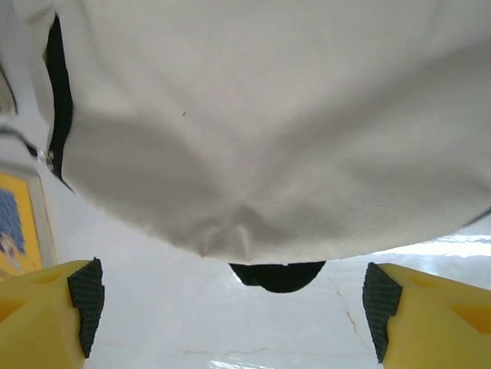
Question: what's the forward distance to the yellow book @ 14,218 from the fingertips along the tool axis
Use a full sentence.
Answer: In the pointing direction, the distance still to close between the jaws and the yellow book @ 14,218 is 25.4 cm.

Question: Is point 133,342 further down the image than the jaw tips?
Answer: Yes.

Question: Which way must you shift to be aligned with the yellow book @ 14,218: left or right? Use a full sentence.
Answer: Compared with the jaws, the yellow book @ 14,218 is off to the left.

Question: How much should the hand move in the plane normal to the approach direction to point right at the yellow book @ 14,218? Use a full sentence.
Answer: In gripper coordinates, pointing the fingers straight at the yellow book @ 14,218 calls for a shift of 24.9 cm to the left and 17.8 cm down.

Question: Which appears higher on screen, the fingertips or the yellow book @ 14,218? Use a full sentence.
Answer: In the image, the yellow book @ 14,218 appears higher than the fingertips.

